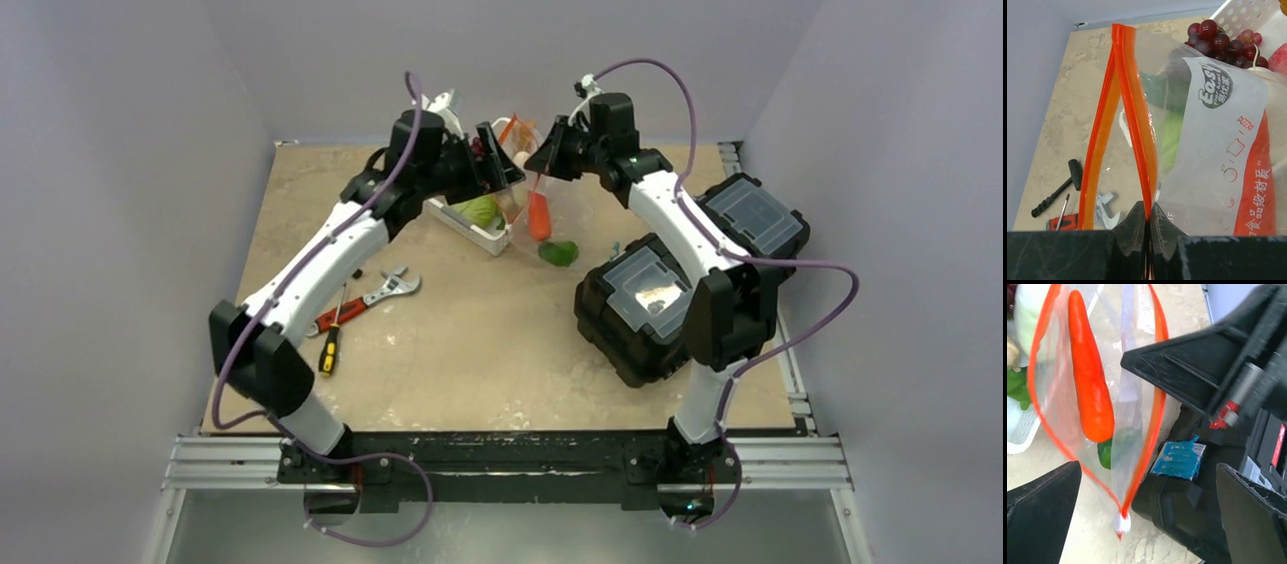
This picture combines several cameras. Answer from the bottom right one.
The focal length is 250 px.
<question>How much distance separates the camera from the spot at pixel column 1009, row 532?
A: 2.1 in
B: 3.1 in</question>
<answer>B</answer>
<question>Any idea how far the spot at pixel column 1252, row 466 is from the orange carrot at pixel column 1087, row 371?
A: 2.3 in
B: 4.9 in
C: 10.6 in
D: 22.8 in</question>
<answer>C</answer>
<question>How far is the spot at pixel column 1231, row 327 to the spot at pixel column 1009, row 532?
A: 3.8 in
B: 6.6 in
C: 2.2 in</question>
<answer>B</answer>
